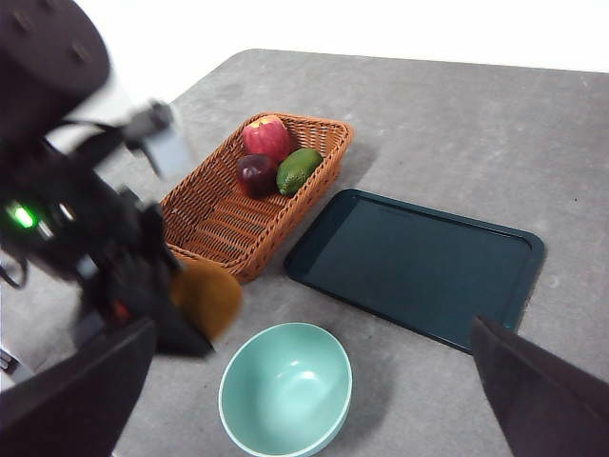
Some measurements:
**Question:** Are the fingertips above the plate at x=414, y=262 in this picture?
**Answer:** no

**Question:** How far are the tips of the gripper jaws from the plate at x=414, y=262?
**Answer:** 39.1 cm

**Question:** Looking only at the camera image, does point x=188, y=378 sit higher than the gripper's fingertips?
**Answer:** no

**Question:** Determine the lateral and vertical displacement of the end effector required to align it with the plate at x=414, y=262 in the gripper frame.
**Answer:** 11.8 cm right and 14.5 cm down

